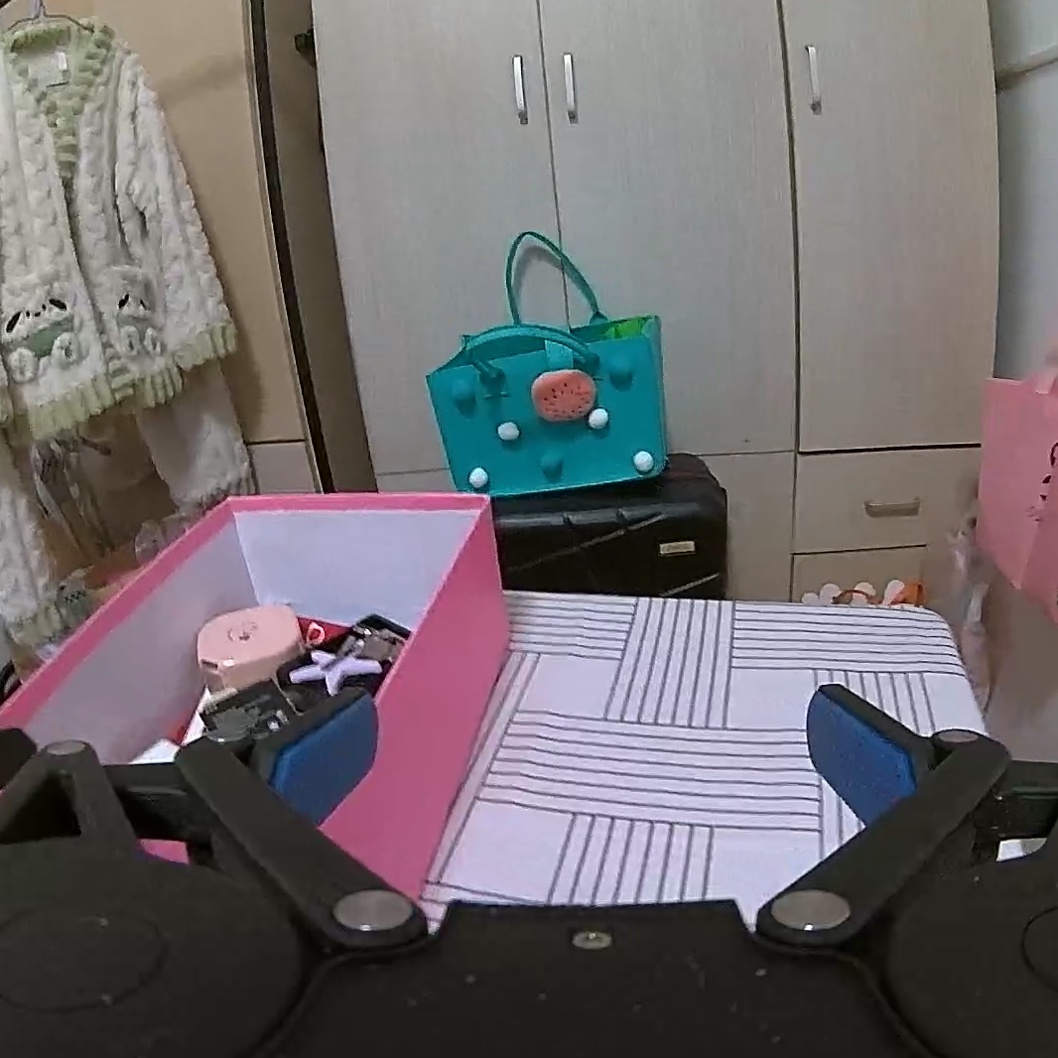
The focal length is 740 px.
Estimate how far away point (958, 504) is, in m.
1.187
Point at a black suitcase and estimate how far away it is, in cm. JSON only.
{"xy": [615, 538], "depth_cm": 99.1}
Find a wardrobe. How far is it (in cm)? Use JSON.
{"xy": [650, 141], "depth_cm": 95.9}
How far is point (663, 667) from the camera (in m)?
0.469
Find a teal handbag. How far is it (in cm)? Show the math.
Pixel: (551, 409)
Endpoints: (439, 367), (660, 355)
Size in the image = √((660 - 439)² + (367 - 355)²) = 221 px
True size ≈ 29.5 cm
Distance from the camera = focal length · true size / size in the image = 740 · 29.5 / 221 = 98.8 cm
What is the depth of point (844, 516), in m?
1.210
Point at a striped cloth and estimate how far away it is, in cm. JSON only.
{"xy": [700, 737], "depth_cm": 40.8}
